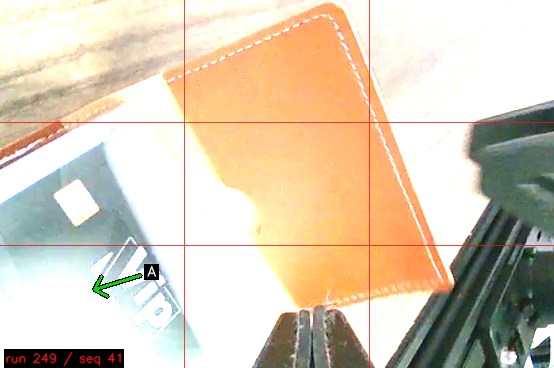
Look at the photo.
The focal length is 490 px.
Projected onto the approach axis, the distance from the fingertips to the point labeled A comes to 3.7 cm.
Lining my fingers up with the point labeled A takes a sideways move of 6.1 cm left.
